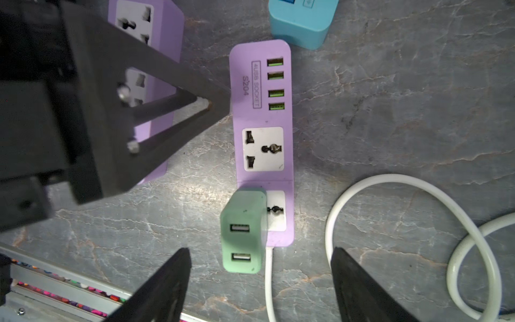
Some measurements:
L/R offset to the mint-green USB charger located at column 243, row 231 from the tips? No need to be exact.
left by 1 cm

What distance is the purple socket strip located at column 263, row 117 from the robot's fingertips? No need to be exact.
~9 cm

Tool tip moves 0.8 cm along its heading. Still short of the mint-green USB charger located at column 243, row 231 afterwards?
yes

